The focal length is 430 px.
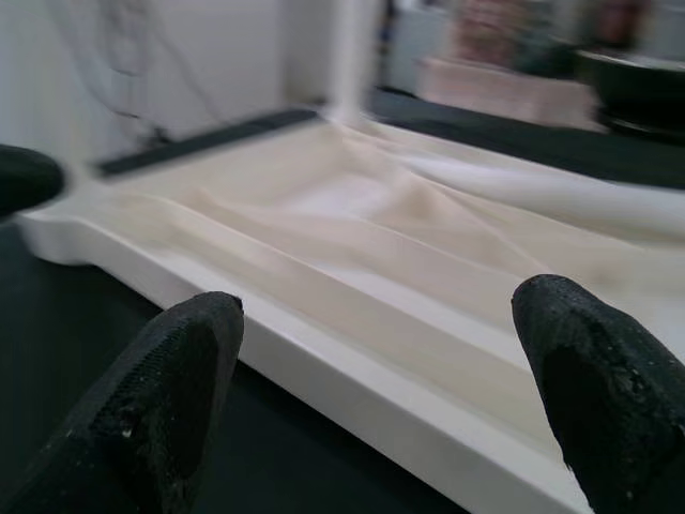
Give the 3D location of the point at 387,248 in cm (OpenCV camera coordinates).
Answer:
(2.5, -0.2, 26.3)

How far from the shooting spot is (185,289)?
224mm

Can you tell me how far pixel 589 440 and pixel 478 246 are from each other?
0.664 ft

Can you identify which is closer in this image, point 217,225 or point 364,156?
point 217,225

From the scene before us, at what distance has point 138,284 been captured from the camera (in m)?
0.247

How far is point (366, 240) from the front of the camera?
0.270m

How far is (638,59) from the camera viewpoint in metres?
0.851

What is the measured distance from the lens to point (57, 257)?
264 mm

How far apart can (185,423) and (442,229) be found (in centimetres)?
23.3

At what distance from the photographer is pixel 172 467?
6.8cm

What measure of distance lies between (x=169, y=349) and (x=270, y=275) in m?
0.169

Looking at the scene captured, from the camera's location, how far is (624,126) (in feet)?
2.925

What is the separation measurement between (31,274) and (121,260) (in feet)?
0.210

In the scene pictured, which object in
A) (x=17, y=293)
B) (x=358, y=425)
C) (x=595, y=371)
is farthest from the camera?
(x=17, y=293)

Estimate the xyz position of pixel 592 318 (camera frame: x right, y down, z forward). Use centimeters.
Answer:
(4.1, 1.1, 7.3)

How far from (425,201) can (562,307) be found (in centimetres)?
24.3

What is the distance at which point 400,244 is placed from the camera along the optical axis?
0.265 meters

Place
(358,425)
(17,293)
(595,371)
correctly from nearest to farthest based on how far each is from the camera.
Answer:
(595,371)
(358,425)
(17,293)

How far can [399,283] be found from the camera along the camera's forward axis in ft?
0.799

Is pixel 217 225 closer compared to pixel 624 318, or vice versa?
pixel 624 318

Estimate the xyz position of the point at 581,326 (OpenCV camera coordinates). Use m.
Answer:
(0.040, 0.012, 0.074)

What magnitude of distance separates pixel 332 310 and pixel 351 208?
11.6 cm
